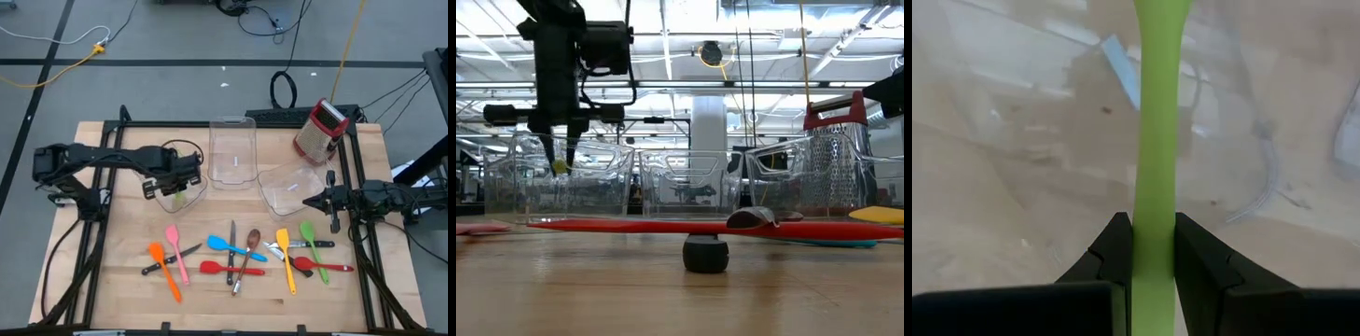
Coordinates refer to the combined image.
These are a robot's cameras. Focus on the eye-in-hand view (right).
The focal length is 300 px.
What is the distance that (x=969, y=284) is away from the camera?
0.602 feet

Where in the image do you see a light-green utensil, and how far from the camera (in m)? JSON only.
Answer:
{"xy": [1155, 121], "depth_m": 0.090}

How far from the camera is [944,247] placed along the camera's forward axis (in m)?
0.174

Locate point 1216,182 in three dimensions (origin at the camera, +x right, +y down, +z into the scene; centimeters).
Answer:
(4.8, 0.9, 18.2)

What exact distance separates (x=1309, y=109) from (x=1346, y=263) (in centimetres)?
11.4

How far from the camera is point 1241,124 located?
0.569 ft

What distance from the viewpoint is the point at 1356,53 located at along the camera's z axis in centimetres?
17.0

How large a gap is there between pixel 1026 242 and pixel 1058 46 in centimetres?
11.3

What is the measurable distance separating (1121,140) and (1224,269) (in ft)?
0.367

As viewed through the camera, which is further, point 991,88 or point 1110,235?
point 991,88

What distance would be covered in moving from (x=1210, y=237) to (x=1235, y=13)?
12.6 centimetres

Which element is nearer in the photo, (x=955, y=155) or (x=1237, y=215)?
(x=955, y=155)

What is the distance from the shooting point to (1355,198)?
0.196 meters

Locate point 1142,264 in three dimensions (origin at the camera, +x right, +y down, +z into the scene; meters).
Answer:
(0.002, 0.029, 0.090)

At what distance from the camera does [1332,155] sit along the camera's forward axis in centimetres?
18.6

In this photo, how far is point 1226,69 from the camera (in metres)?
0.164

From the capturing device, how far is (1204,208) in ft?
0.610
